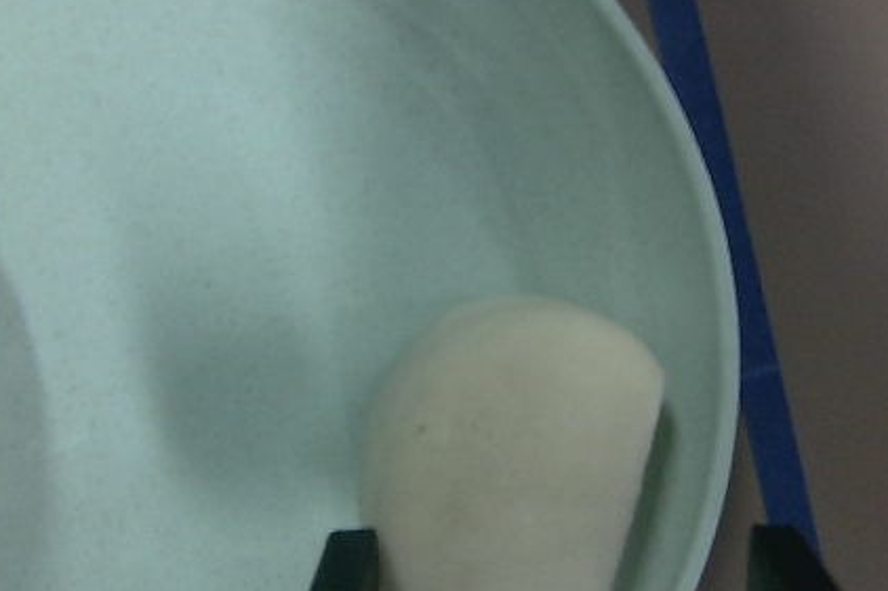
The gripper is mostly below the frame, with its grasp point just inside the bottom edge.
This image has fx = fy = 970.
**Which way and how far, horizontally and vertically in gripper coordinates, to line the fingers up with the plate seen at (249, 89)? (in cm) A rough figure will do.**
left by 5 cm, up by 8 cm

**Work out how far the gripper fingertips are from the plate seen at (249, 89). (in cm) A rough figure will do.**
10 cm

